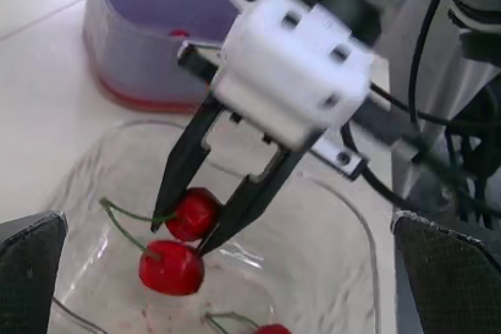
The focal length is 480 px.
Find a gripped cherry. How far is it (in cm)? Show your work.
Position in the image: (198, 212)
Edges: (178, 239), (210, 193)
Size in pixels = sqrt((210 - 178)^2 + (239 - 193)^2) = 56 px
Physical size: about 2.9 cm
Distance = focal length * physical size / size in pixels = 480 * 2.9 / 56 = 24.9 cm
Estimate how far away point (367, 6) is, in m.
0.19
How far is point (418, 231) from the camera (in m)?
0.09
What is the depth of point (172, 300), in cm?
27.7
